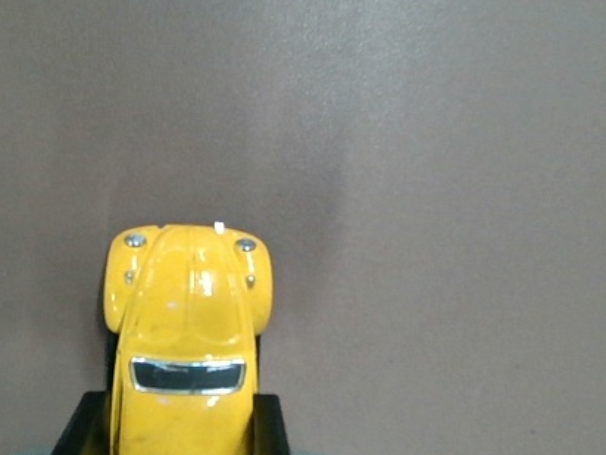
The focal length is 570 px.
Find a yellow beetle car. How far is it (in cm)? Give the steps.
Location: (181, 370)
Edges: (110, 394), (251, 397)
Size in the image = sqrt((251 - 110)^2 + (397 - 394)^2) = 141 px
Actual size: about 3.5 cm
Distance from the camera = focal length * actual size / size in the image = 570 * 3.5 / 141 = 14.1 cm
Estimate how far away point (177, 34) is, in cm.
17.4
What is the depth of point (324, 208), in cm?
17.7
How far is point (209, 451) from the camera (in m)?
0.136
